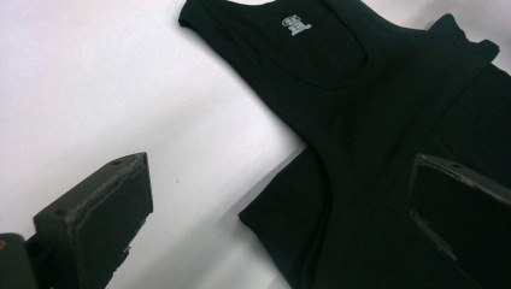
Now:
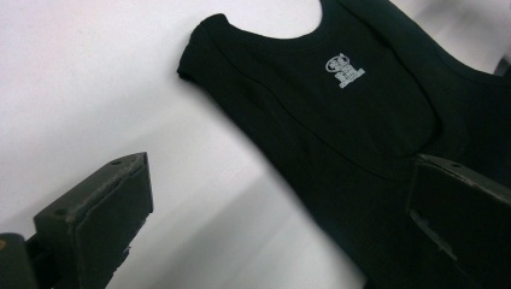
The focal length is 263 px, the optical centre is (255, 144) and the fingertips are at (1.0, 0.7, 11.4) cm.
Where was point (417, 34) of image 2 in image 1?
[355, 2]
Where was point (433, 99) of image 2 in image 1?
[362, 43]
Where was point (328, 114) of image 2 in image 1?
[281, 50]
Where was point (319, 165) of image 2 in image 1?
[272, 76]
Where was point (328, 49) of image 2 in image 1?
[285, 12]
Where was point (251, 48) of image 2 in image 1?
[228, 9]
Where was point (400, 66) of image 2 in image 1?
[340, 23]
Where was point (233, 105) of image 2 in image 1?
[214, 40]
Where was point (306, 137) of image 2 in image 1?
[264, 61]
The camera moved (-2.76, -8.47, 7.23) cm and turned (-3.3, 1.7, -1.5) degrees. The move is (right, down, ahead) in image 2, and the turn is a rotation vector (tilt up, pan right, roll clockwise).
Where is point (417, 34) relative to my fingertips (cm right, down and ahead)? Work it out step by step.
Same point in image 1: (355, 2)
Lens distortion: small
With the camera's turn undone = (355, 2) rotated by (3.3, -1.7, 1.5) degrees = (353, -14)
Parallax in x = 353 - 417 = -64 px
Pixels from centre = 353 - 255 = 98 px
Depth = (focal length * move right - pixels from centre * move ahead) / parallax = (263 * (-2.76) - 98 * 7.23) / (-64) = (-725.88 - 708.54) / (-64) = -1434.42 / (-64) = 22.4 cm
Right of the camera ~ 14.0 cm
Down from the camera ~ -9.6 cm
From the fingertips = (right, down, depth) - fingertips = (14.0, -9.6, 22.4) - (1.0, 0.7, 11.4) = (13.0, -10.3, 11.0) cm
Between the fingers? no
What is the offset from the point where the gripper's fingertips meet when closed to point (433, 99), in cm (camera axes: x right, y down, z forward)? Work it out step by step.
Same point in image 1: (362, 43)
Lens distortion: small
With the camera's turn undone = (362, 43) rotated by (3.3, -1.7, 1.5) degrees = (358, 29)
Parallax in x = 358 - 433 = -75 px
Pixels from centre = 358 - 255 = 103 px
Depth = (focal length * move right - pixels from centre * move ahead) / parallax = (263 * (-2.76) - 103 * 7.23) / (-75) = (-725.88 - 744.69) / (-75) = -1470.57 / (-75) = 19.6 cm
Right of the camera = (x - centre x) * depth / focal length = (433 - 255) * 19.6 / 263 = 13.3 cm
Down from the camera = (y - centre y) * depth / focal length = (99 - 144) * 19.6 / 263 = -3.4 cm
From the fingertips = (right, down, depth) - fingertips = (13.3, -3.4, 19.6) - (1.0, 0.7, 11.4) = (12.3, -4.1, 8.2) cm
Between the fingers? no
